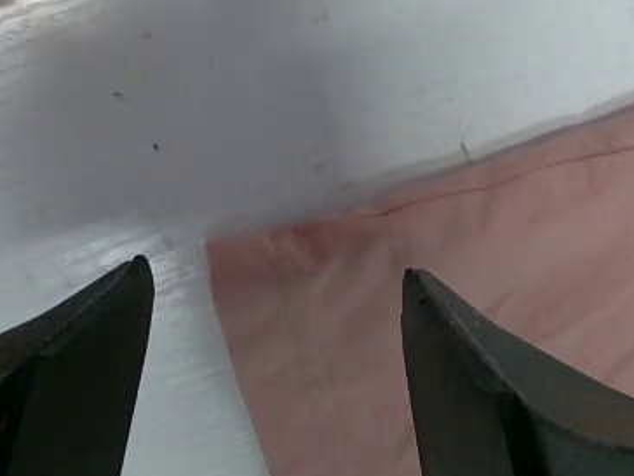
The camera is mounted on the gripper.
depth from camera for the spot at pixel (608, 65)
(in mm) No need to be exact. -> Roughly 194 millimeters.
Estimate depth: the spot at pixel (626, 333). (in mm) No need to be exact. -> Roughly 234 millimeters.
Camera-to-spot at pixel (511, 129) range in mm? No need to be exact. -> That's 195 millimeters.
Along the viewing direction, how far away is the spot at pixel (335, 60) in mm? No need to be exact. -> 175 millimeters, roughly.
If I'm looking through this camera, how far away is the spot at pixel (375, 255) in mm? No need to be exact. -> Roughly 199 millimeters from the viewpoint.
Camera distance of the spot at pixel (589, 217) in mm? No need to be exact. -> I'd say 212 millimeters.
